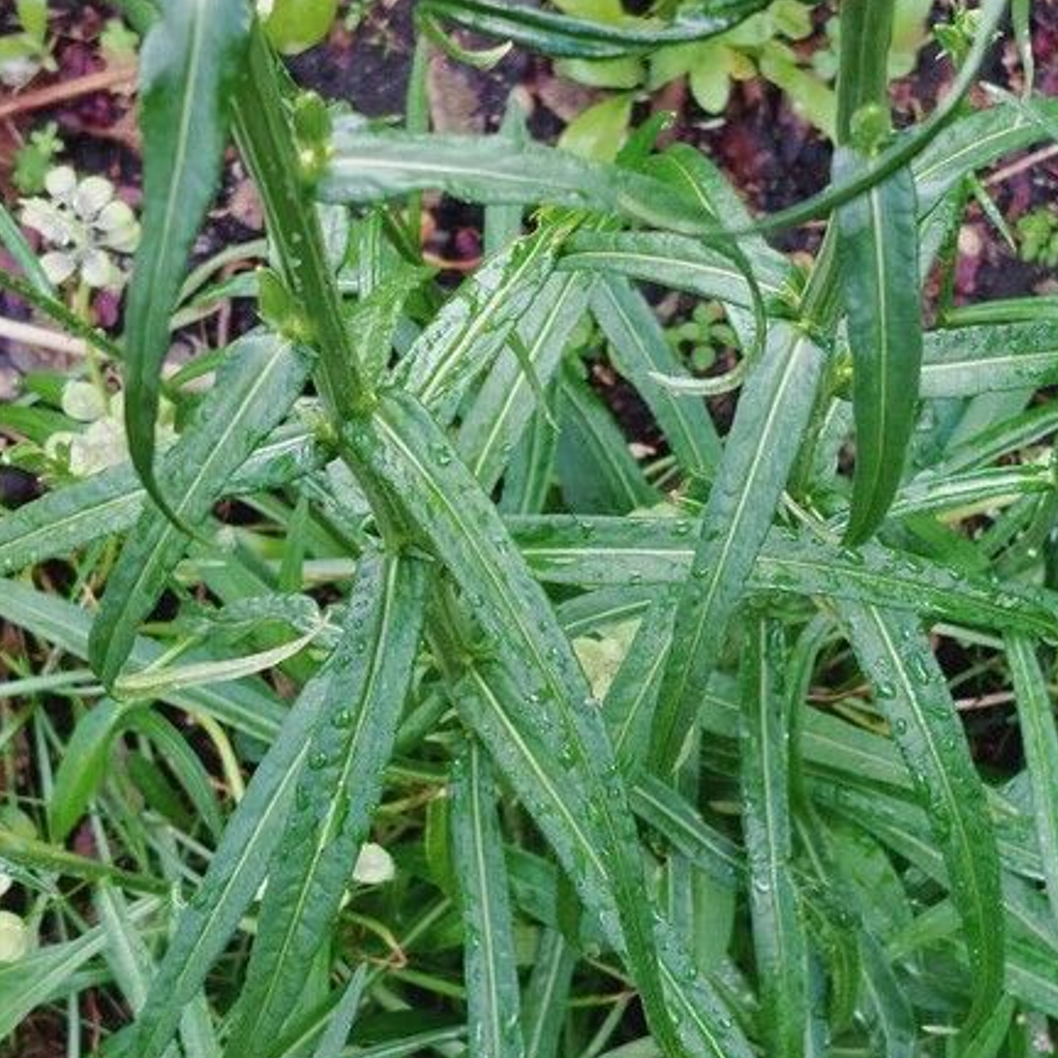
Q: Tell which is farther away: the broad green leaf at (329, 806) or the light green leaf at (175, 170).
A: The broad green leaf, it's more distant.
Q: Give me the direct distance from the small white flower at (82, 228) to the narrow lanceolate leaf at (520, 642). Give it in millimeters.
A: Close to 189 mm.
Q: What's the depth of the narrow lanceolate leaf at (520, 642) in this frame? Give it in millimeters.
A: 390 mm, roughly.
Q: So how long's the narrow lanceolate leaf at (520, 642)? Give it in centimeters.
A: It measures roughly 11.4 cm.
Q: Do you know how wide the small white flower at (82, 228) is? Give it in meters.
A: 0.030 m, roughly.
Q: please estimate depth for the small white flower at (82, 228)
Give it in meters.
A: 0.525 m or so.
